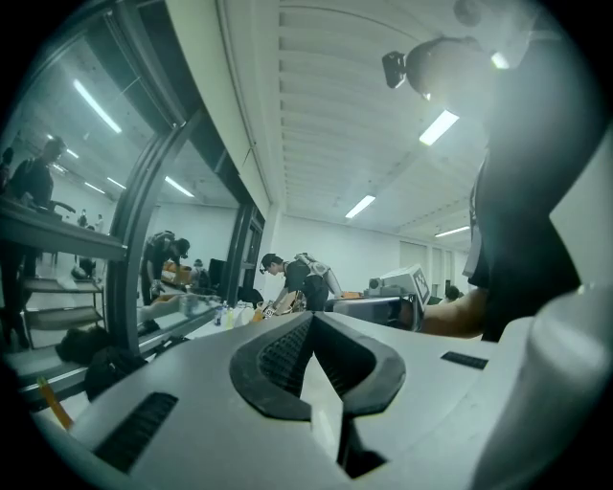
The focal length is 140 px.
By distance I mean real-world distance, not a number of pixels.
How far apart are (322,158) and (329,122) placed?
680 mm

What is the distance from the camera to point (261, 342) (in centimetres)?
6.4

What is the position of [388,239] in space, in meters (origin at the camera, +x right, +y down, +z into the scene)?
(2.746, -0.112, 4.654)

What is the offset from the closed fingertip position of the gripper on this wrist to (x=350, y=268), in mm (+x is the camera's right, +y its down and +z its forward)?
(1228, 724, 4148)

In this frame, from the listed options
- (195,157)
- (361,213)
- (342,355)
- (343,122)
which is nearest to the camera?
(342,355)

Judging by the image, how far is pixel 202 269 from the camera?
2.911 m

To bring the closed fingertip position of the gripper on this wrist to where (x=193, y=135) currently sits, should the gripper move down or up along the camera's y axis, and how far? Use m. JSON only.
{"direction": "up", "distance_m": 0.982}

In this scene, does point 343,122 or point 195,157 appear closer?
point 343,122

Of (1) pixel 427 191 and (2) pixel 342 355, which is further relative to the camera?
(1) pixel 427 191

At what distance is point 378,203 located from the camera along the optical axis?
3.188 metres

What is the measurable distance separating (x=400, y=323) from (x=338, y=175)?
273.4cm

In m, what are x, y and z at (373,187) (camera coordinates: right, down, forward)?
(1.272, -1.121, 2.645)

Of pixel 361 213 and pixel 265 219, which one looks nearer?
pixel 265 219

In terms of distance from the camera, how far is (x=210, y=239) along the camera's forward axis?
12.923ft

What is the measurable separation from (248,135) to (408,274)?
77.98 inches

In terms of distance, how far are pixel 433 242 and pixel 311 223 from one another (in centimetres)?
504.2

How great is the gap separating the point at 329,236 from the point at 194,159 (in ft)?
12.908

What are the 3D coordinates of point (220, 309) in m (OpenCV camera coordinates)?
(-0.971, 0.733, 1.353)

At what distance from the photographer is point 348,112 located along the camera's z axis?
130.2cm

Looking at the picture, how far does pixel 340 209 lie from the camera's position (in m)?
3.811

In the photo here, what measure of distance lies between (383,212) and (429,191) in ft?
4.394

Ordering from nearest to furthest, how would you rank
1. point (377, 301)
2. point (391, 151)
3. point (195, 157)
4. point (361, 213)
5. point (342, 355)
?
1. point (342, 355)
2. point (377, 301)
3. point (391, 151)
4. point (195, 157)
5. point (361, 213)

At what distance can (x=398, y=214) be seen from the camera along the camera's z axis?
3508 mm

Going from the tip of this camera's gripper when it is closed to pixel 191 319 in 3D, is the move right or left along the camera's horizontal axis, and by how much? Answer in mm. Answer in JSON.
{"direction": "left", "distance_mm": 1203}

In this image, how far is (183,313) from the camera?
1.268 meters

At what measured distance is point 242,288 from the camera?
2585mm

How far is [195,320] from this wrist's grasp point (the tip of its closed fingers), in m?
1.690
